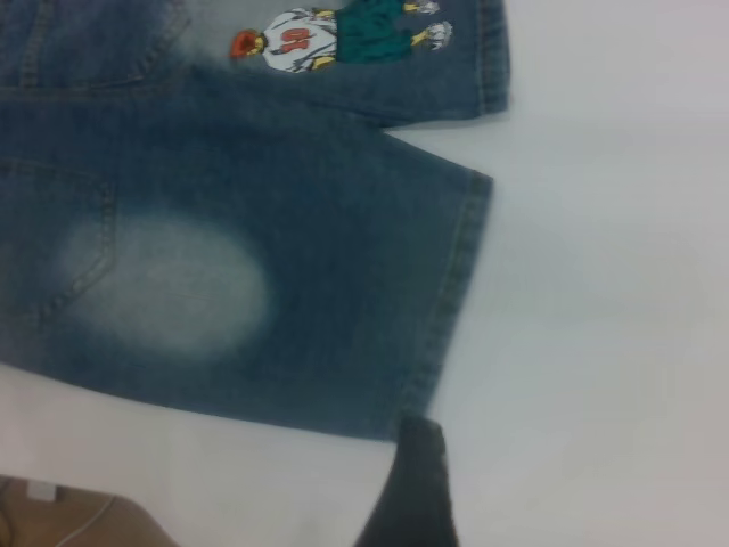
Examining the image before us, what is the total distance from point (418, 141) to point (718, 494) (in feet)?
0.904

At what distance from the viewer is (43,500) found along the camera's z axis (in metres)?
0.442

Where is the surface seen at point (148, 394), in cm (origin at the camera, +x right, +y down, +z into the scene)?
(-13.5, 7.4, 44.8)

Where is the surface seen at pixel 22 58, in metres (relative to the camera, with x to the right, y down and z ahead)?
(-0.272, -0.179, 0.566)

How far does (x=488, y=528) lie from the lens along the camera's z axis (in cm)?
38.3

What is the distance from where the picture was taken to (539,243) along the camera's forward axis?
0.430m

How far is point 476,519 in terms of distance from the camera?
0.385 meters

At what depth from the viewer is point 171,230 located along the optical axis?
48.3cm

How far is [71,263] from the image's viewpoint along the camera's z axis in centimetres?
49.4

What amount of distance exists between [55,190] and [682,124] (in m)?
0.434

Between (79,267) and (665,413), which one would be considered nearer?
(665,413)

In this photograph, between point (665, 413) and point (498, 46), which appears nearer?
point (665, 413)

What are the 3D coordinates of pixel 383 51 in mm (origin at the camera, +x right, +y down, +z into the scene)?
(18, -166, 508)

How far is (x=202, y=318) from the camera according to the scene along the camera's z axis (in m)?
0.456

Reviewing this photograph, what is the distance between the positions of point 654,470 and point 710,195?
168 millimetres

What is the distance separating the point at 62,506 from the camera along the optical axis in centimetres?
43.7

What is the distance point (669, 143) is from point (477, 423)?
0.702ft

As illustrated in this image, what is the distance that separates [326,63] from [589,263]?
241 mm

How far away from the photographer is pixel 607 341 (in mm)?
403

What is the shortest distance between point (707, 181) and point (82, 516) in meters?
0.435
